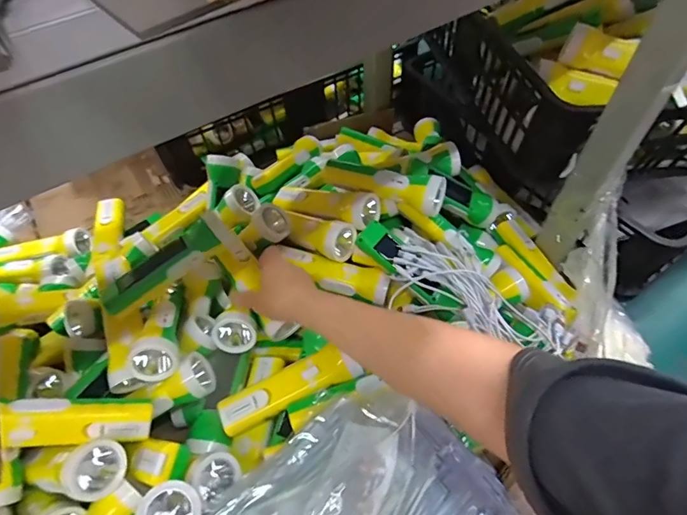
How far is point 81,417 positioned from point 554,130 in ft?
2.139

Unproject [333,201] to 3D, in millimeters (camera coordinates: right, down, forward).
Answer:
(-13, -79, 585)

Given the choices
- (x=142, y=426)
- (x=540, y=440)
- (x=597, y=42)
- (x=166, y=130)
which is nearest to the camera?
(x=166, y=130)

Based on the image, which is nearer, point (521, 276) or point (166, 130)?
point (166, 130)

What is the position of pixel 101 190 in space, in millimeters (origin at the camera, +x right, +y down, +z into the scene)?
(-491, -135, 844)

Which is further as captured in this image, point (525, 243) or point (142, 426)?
point (525, 243)

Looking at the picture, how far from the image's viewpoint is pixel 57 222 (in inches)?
31.35

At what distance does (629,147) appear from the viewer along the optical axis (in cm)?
45.8

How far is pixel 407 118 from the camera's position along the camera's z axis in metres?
0.907

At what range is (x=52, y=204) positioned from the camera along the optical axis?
817mm

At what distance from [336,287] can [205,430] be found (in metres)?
0.230

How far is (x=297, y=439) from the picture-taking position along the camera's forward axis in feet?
1.395

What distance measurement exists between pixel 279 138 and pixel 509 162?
17.50 inches

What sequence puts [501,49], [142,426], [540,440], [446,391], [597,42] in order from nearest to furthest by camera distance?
[540,440]
[446,391]
[142,426]
[597,42]
[501,49]

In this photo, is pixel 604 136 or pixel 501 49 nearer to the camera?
pixel 604 136

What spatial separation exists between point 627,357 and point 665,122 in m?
0.330

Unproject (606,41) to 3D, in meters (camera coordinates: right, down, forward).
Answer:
(0.339, -0.278, 0.535)

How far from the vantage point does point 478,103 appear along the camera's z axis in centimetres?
70.0

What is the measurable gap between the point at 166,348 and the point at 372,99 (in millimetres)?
596

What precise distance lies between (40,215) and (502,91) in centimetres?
86.2

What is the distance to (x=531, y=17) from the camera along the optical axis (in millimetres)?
665

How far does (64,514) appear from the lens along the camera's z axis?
414 mm

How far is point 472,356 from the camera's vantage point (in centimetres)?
31.5
